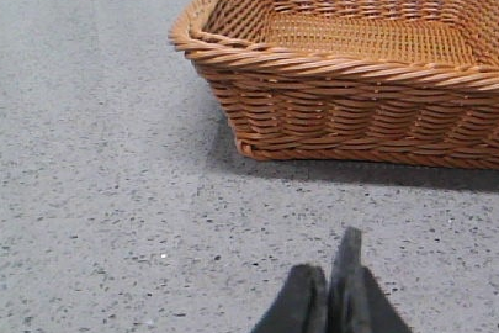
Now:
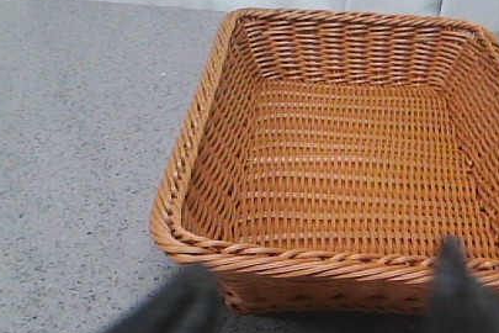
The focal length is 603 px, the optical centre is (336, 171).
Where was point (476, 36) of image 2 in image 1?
out of view
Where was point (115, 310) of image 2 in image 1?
[127, 152]
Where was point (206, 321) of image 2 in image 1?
on the gripper
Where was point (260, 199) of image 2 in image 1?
hidden
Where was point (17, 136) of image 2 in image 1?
[28, 41]
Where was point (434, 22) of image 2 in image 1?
out of view
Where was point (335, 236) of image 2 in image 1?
hidden
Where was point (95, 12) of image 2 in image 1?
out of view
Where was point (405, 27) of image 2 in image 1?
out of view
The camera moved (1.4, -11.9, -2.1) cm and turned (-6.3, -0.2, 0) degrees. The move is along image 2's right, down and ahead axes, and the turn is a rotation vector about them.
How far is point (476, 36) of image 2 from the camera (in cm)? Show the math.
Match in image 1: out of view, so can't triangulate
Estimated depth: about 54.3 cm
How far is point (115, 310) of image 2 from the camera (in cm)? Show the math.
Match in image 1: (127, 152)
Lens distortion: small
With the camera's turn undone = (127, 152) rotated by (6.3, 0.2, 0) degrees = (127, 85)
Disparity in y = 85 - 310 = -225 px
Pixels from centre = 85 - 171 = -86 px
Depth = (focal length * move down - pixels from centre * move ahead) / disparity = (603 * (-11.9) - (-86) * (-2.1)) / (-225) = (-7175.7 - 180.6) / (-225) = -7356.3 / (-225) = 32.7 cm
